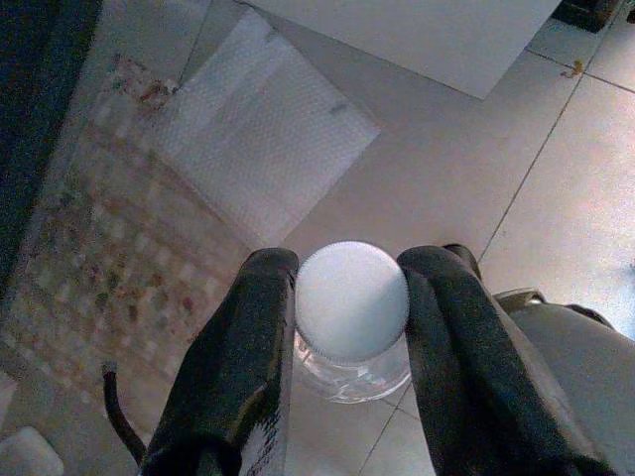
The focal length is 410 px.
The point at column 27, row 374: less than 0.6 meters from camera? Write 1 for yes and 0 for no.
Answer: 0
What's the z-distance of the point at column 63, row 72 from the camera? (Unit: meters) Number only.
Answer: 0.703
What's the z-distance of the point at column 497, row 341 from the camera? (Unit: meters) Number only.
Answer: 0.062
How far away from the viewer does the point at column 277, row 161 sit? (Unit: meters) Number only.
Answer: 0.651
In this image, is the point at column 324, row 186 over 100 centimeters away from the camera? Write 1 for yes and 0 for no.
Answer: 0
